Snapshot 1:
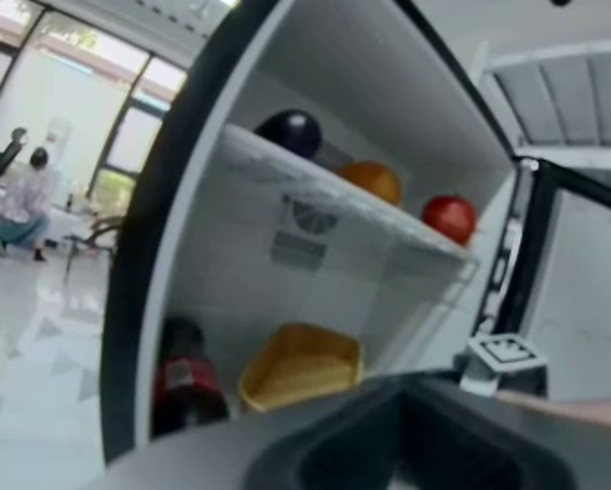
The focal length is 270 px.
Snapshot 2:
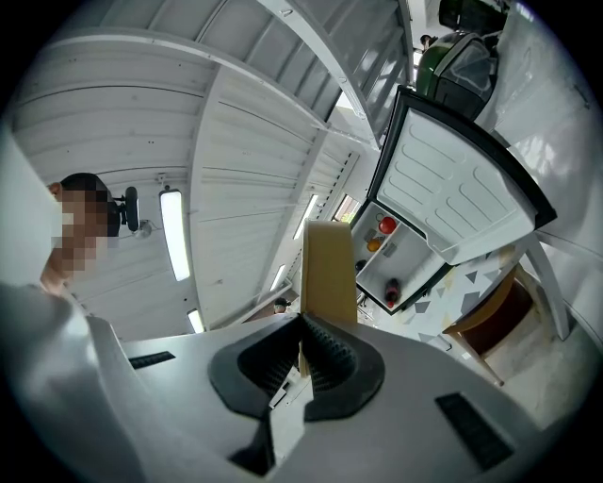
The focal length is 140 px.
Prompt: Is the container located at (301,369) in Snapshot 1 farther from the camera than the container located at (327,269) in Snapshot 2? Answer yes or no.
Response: yes

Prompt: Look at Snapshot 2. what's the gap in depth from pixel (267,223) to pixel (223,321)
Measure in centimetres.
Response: 83.2

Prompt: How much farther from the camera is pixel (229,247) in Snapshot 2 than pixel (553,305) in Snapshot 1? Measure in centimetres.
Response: 209.6

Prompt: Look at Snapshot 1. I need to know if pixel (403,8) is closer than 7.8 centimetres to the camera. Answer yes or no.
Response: no

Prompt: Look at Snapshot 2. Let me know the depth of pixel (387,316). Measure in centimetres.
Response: 71.4

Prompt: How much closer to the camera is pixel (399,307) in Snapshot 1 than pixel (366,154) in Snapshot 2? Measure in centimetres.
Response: 287.3

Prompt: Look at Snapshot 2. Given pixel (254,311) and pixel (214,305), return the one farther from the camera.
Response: pixel (254,311)

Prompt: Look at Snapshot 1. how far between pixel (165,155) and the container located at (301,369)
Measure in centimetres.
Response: 29.9

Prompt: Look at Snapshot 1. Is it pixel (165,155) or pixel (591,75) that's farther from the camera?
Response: pixel (591,75)

